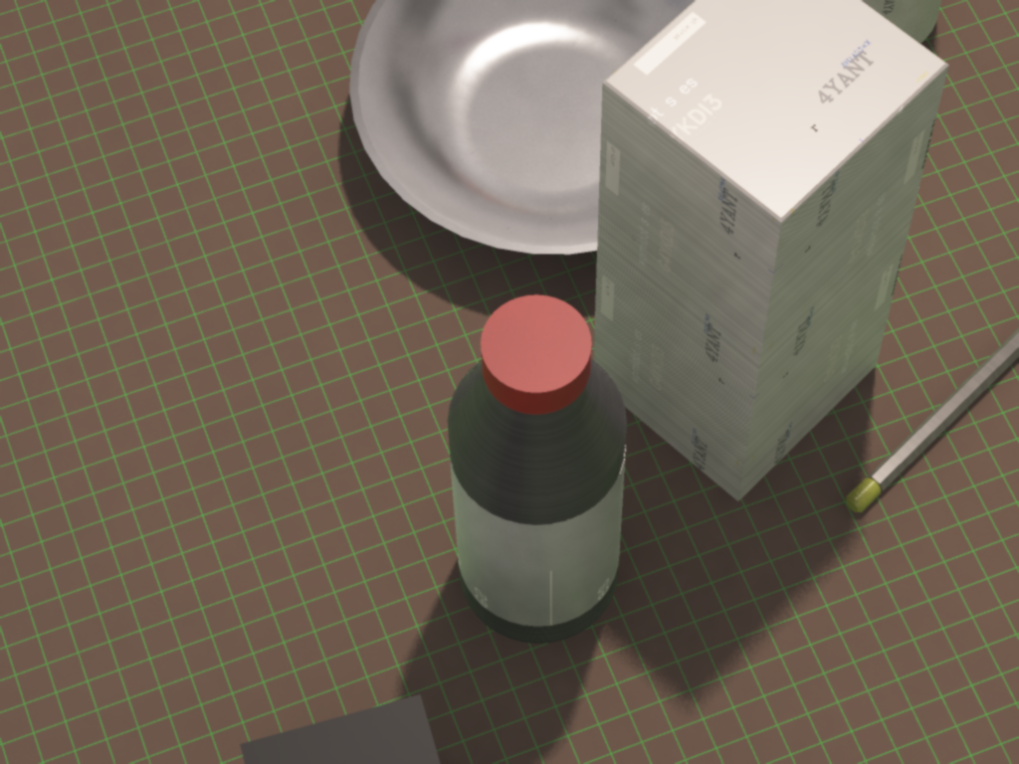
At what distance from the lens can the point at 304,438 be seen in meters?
0.85

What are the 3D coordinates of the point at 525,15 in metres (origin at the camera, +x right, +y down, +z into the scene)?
(0.006, -0.132, 0.919)

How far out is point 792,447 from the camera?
2.768 feet

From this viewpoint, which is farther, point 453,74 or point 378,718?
point 453,74

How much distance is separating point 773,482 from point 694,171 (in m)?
0.17

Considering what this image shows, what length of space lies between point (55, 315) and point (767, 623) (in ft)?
0.87

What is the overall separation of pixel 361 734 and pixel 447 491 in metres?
0.12

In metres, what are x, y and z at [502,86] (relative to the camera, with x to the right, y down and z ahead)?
(-0.003, -0.106, 0.909)

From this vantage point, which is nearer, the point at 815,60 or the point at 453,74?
the point at 815,60

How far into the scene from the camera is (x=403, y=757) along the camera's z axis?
0.74 metres

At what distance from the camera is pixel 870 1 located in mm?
878

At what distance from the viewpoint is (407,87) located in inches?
35.40

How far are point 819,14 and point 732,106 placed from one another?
4.0 centimetres

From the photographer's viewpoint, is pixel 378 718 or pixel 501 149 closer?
pixel 378 718

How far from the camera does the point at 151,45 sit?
3.031 feet

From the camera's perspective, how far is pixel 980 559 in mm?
826

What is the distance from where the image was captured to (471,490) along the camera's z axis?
73.2cm

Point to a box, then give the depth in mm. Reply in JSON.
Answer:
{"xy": [755, 219], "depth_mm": 688}
